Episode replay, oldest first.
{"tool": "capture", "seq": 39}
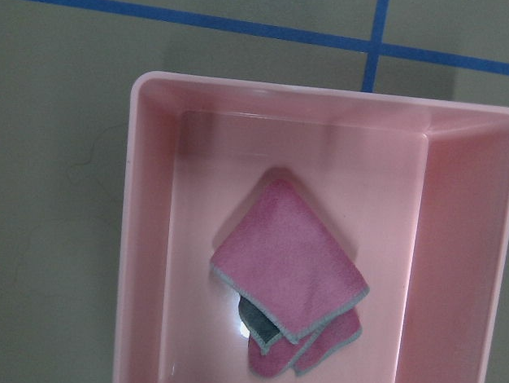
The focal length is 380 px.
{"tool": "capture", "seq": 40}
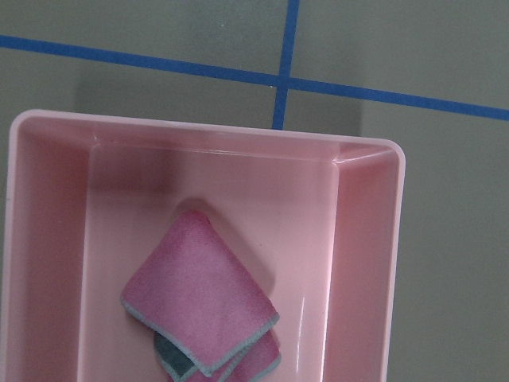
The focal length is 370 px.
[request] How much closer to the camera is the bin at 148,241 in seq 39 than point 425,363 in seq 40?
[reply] 8.2 centimetres
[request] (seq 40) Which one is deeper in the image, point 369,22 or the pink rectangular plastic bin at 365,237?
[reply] point 369,22
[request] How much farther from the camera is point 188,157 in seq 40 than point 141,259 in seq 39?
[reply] 6.3 centimetres
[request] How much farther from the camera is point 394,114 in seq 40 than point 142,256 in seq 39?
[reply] 7.8 centimetres
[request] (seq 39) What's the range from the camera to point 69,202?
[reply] 33.2 centimetres
